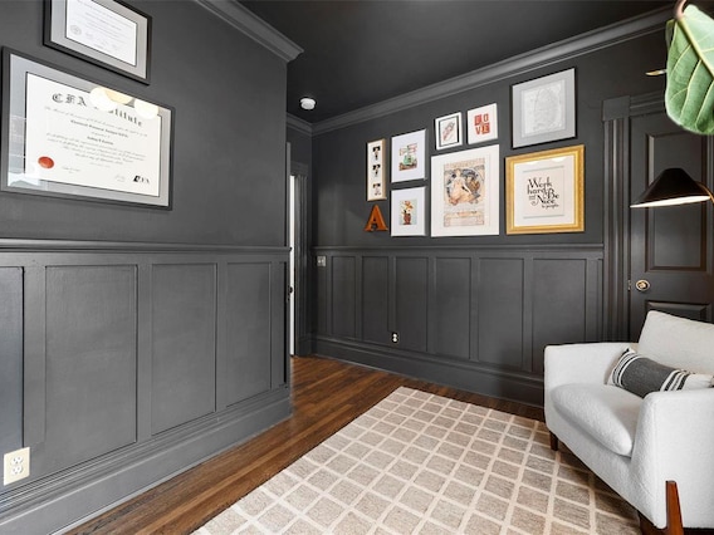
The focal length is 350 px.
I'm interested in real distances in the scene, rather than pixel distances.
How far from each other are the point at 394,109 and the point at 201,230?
2475 millimetres

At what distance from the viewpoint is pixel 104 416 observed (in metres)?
1.67

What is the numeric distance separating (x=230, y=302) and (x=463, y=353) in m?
2.14

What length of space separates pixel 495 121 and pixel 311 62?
1658mm

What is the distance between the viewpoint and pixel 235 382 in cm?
229

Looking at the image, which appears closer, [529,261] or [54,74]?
[54,74]

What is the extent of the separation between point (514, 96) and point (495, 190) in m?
0.79

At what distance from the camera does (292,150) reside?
161 inches

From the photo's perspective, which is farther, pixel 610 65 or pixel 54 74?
pixel 610 65

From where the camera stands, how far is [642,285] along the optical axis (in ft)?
8.04

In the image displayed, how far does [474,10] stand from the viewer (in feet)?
7.52

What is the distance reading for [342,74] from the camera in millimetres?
3110

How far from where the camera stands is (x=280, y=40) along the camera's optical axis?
254 cm

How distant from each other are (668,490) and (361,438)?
1.55 meters

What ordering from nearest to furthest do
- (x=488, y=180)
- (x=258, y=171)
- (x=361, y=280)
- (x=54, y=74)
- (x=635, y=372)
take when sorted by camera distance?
(x=54, y=74)
(x=635, y=372)
(x=258, y=171)
(x=488, y=180)
(x=361, y=280)

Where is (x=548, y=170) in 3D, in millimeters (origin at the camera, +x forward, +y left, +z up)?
(2796, -1543, 784)

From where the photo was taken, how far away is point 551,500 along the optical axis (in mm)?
1705

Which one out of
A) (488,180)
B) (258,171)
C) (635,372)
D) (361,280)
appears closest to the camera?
(635,372)

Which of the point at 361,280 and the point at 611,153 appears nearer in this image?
the point at 611,153

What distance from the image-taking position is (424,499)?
1722mm

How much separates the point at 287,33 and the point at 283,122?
61 cm

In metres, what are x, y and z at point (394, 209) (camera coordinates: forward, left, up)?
(3.68, -0.39, 0.62)

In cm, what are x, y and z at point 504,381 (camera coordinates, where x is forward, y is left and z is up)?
(300, -128, -98)
